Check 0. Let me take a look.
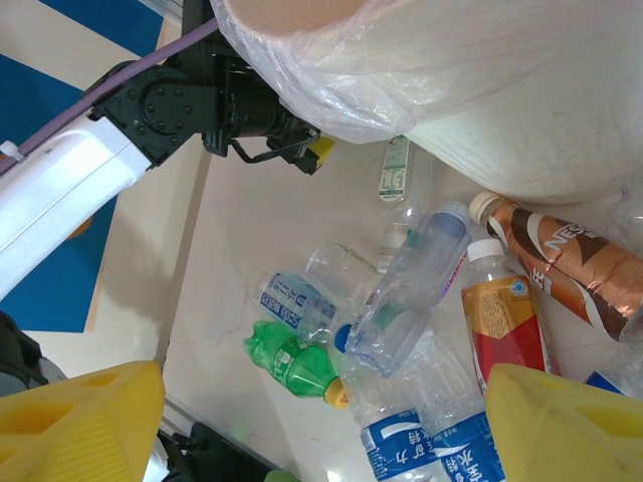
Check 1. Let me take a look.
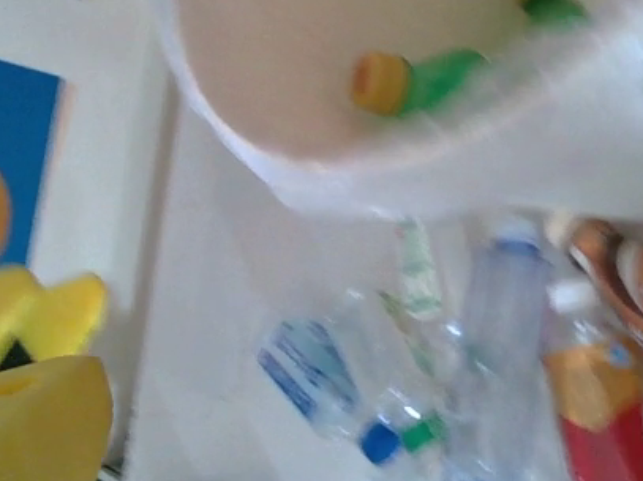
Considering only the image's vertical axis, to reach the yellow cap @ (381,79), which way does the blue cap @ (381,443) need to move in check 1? Up.
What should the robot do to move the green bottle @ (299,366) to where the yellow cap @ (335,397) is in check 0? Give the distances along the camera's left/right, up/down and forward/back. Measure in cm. Right: 4.0 centimetres / down: 2.5 centimetres / back: 2.7 centimetres.
